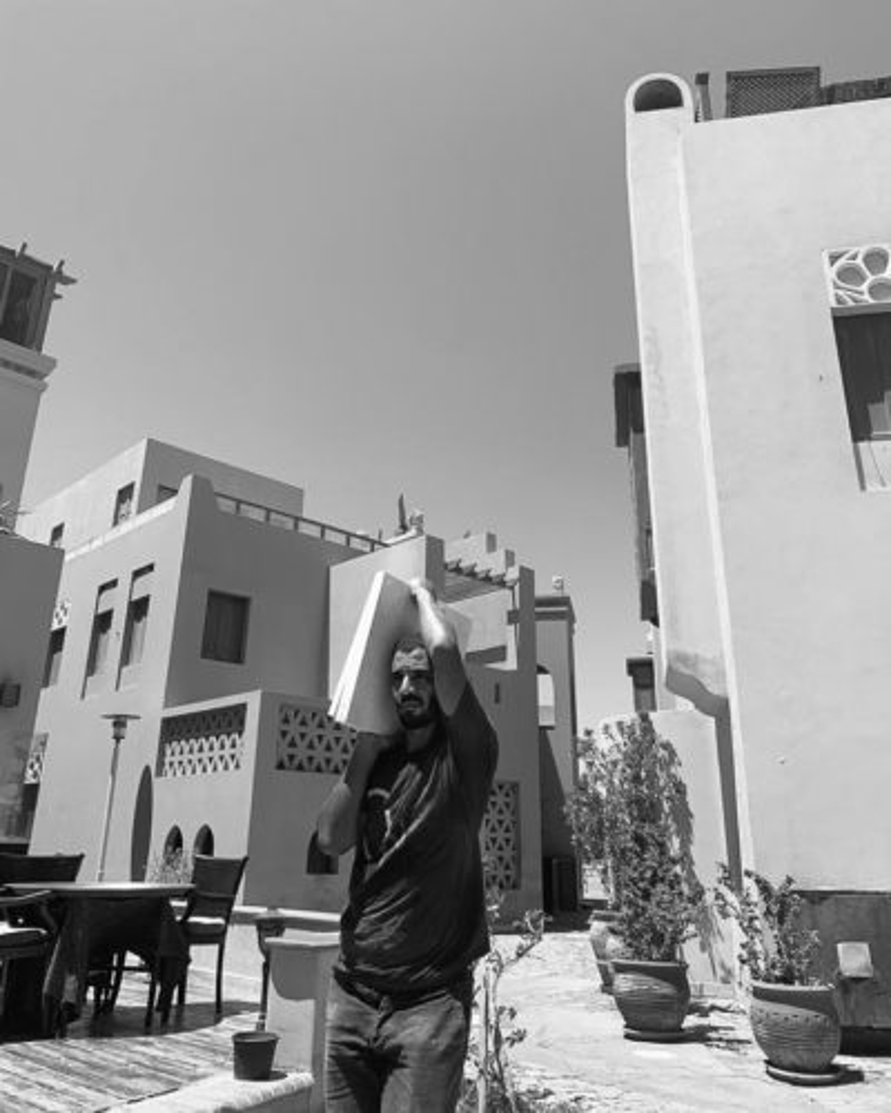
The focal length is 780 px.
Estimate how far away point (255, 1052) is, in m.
3.395
